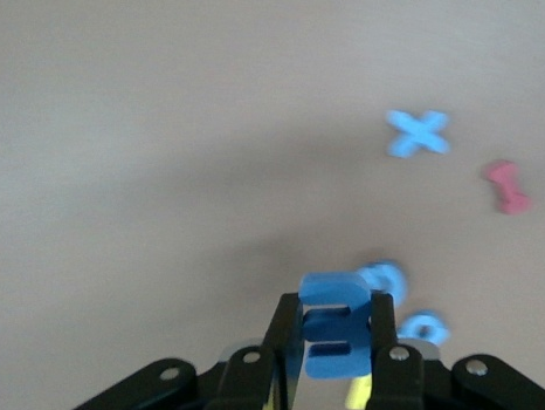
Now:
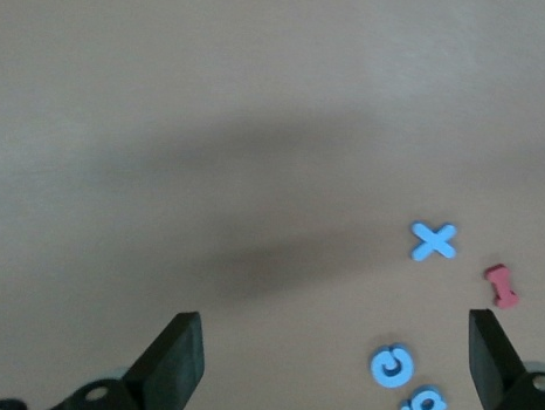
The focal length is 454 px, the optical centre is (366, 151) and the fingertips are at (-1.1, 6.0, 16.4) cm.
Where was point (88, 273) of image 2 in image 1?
out of view
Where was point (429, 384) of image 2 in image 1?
[427, 309]
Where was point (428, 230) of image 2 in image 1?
[410, 119]
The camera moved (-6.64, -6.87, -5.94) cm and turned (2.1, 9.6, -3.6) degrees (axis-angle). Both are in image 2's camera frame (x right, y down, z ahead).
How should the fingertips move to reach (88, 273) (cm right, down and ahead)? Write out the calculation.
In image 1: out of view, so can't triangulate
Depth ≈ 33.0 cm
Right of the camera ≈ -20.5 cm
Down from the camera ≈ 8.9 cm
Offset = (right, down, depth) − fingertips = (-20.5, 8.9, 33.0) − (-1.1, 6.0, 16.4) = (-19.4, 2.9, 16.6) cm
If I closed now, would that point be between the fingertips? no
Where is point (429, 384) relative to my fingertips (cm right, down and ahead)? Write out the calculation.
In image 1: (427, 309)
Lens distortion: small
With the camera's turn undone = (427, 309) rotated by (-2.1, -9.6, 3.6) degrees = (340, 328)
Disparity in x = 340 − 429 = -89 px
Pixels from centre = 340 − 366 = -26 px
Depth = (focal length × move right − pixels from centre × move ahead) / disparity = (454 × (-6.64) − (-26) × (-5.94)) / (-89) = (-3014.56 − 154.44) / (-89) = -3169 / (-89) = 35.6 cm
Right of the camera ≈ 5.0 cm
Down from the camera ≈ 18.5 cm
Offset = (right, down, depth) − fingertips = (5.0, 18.5, 35.6) − (-1.1, 6.0, 16.4) = (6.1, 12.5, 19.2) cm
If I closed now, would that point be between the fingertips? no
